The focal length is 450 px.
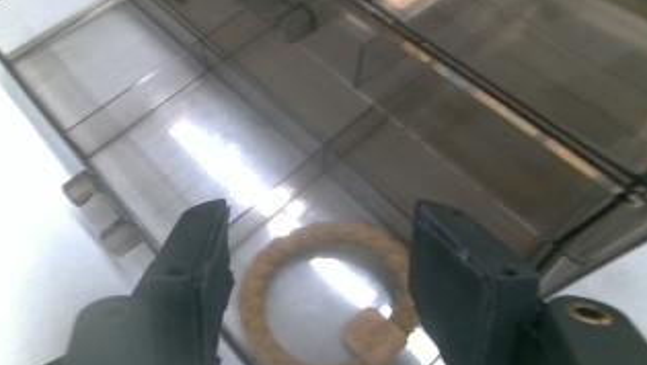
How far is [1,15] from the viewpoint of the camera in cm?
21.2

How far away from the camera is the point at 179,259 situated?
7.1cm

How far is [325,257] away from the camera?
155mm

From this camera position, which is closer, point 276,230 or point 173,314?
point 173,314

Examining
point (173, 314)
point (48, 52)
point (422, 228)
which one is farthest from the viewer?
point (48, 52)

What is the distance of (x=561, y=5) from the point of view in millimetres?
81

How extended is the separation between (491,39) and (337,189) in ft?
0.275

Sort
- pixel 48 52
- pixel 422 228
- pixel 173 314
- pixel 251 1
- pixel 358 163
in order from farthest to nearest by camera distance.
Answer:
pixel 48 52
pixel 358 163
pixel 251 1
pixel 422 228
pixel 173 314

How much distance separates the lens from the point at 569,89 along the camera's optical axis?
9.0 cm

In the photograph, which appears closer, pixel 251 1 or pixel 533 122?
pixel 533 122

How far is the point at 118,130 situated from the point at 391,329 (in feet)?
0.433

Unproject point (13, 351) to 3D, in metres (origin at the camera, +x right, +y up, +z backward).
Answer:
(-0.102, -0.056, -0.134)

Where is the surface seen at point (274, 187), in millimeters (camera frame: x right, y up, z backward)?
(-19, -2, -168)

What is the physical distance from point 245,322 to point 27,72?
0.155 meters

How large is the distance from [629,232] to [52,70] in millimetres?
219

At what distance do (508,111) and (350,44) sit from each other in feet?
0.163

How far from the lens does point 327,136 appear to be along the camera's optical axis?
0.581ft

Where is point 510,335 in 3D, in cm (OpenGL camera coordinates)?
(2.9, -2.4, -7.0)

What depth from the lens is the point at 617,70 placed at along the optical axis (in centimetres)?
8.1

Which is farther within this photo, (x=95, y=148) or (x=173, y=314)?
(x=95, y=148)

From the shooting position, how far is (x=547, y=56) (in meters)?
0.089

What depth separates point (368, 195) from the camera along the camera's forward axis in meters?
0.166

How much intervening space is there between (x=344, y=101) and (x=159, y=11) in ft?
0.345
